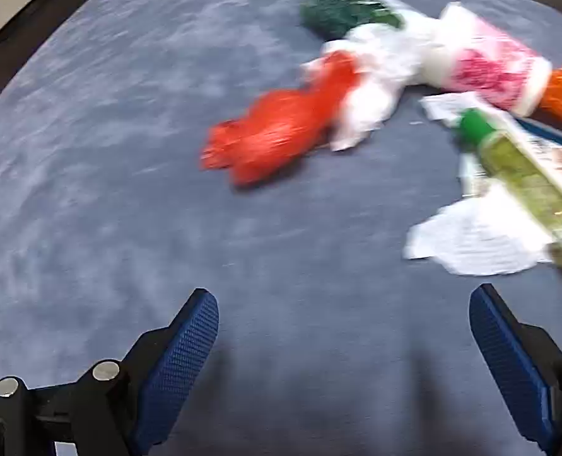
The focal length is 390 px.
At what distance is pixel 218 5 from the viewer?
36.5 centimetres

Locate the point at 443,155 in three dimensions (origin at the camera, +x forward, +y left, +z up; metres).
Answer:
(0.232, -0.104, 0.046)

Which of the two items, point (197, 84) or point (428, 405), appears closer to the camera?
point (428, 405)

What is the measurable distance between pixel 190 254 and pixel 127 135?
0.370 feet

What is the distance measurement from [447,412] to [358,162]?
0.498 feet

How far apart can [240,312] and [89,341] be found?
81mm

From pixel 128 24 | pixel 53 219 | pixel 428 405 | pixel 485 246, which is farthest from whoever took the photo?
pixel 128 24

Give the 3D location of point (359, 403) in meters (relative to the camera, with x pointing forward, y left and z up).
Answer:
(0.157, -0.032, -0.078)

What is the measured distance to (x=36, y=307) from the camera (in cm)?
18.6

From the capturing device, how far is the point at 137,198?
0.224 metres

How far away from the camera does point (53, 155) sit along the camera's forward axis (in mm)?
249

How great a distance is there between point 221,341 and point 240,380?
0.021 metres

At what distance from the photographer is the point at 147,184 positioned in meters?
0.229

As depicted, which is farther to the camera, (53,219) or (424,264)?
(53,219)

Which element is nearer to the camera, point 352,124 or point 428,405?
point 428,405

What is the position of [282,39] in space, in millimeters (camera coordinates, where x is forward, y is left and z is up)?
(315, 2, 165)

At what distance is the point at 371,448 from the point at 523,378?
0.310 feet

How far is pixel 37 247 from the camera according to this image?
207mm

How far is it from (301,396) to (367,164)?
0.460 ft

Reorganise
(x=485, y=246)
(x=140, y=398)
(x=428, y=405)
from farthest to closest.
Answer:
1. (x=485, y=246)
2. (x=428, y=405)
3. (x=140, y=398)

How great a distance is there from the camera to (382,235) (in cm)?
20.3

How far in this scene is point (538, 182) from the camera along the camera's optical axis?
7.37 inches

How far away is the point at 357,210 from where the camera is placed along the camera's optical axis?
213 mm
